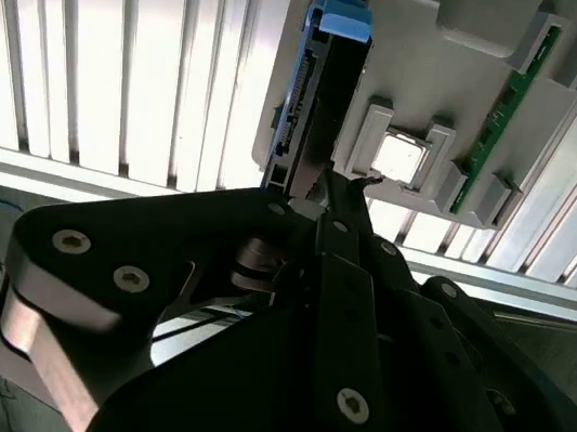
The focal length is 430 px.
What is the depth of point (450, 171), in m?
0.319
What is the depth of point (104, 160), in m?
0.340
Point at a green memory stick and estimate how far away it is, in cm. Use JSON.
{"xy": [506, 117], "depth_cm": 27.6}
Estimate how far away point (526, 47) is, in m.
0.260
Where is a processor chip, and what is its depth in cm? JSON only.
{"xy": [401, 156], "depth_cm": 30.9}
